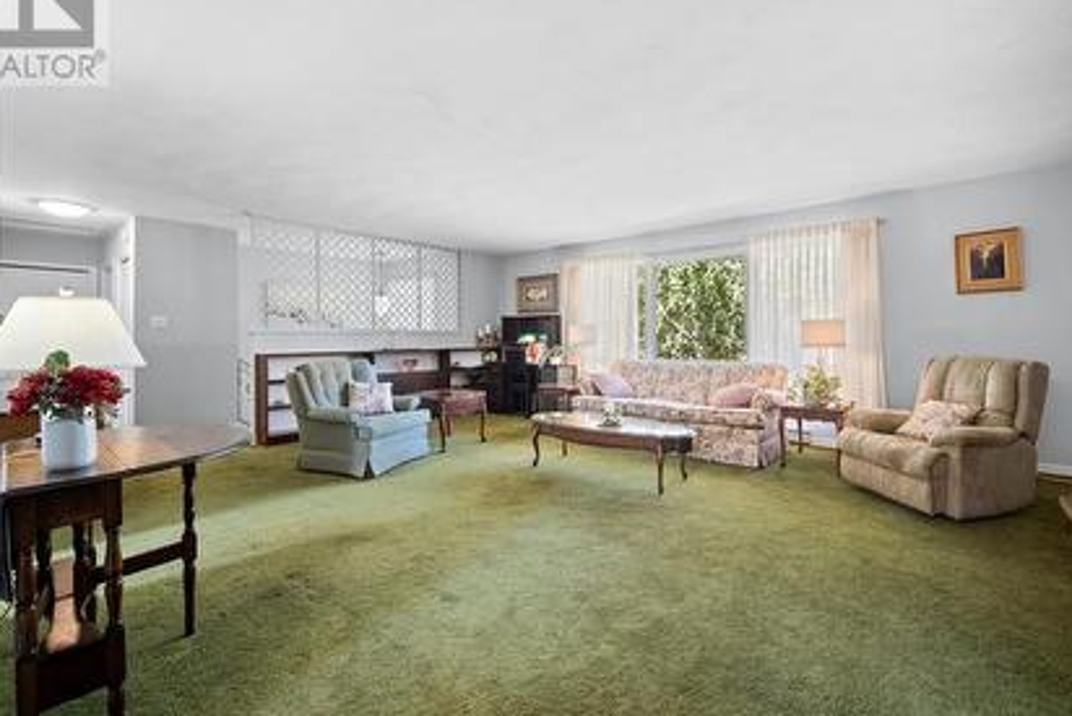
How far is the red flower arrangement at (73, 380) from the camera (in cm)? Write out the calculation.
Endpoints: (9, 390), (125, 394)
True size: about 36.7 cm
Size in the image = sqrt((125 - 9)^2 + (394 - 390)^2) = 116 px
Focal length: about 540 px
Depth = focal length * true size / size in the image = 540 * 36.7 / 116 = 170.8 cm
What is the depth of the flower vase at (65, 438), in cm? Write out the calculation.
Endpoints: (68, 415), (68, 470)
True size: about 17.7 cm
Size in the image = 470 - 415 = 55 px
Depth = focal length * true size / size in the image = 540 * 17.7 / 55 = 173.8 cm
